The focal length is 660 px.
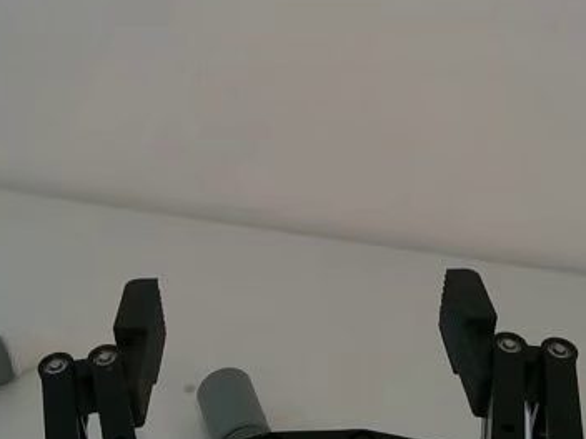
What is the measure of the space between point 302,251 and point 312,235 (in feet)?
0.093

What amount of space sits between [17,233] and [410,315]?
0.908 feet

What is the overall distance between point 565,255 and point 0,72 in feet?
1.386

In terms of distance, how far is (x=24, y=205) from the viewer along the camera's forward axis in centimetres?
48.7

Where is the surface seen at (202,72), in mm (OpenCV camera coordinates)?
(-61, -99, 436)

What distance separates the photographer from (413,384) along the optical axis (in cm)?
35.0

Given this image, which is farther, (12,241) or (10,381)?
(12,241)

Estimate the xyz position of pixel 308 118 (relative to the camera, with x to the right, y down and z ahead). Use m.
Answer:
(0.010, -0.066, 0.432)

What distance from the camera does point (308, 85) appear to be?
42.0 cm

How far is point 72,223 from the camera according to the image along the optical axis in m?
0.470

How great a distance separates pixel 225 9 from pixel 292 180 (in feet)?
0.406

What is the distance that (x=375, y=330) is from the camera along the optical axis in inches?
15.27

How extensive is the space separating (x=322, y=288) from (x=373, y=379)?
8.0 cm

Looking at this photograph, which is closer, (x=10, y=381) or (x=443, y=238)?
(x=10, y=381)

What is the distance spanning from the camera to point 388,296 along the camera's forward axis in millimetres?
414

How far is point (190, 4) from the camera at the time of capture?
413 mm

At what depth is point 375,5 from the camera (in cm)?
38.1

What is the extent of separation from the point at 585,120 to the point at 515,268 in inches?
4.21

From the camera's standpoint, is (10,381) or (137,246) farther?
(137,246)

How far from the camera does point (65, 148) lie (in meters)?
0.503

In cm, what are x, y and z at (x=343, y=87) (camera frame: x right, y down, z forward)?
(3.2, -8.3, 41.3)
